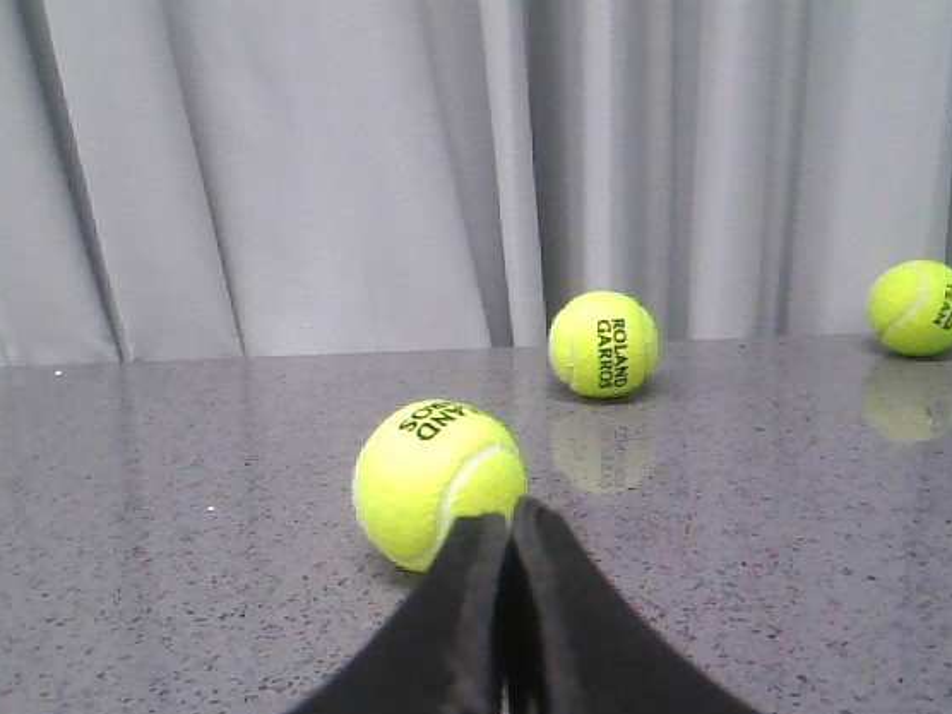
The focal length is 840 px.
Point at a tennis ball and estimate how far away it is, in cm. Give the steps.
Location: (439, 463)
Edges: (360, 521), (507, 430)
Span in the image = √((507 - 360)² + (521 - 430)²) = 173 px
True span ≈ 6.6 cm
Depth = focal length · true span / span in the image = 840 · 6.6 / 173 = 32.0 cm
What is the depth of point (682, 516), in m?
0.375
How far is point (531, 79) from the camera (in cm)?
62.9
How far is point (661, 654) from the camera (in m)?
0.079
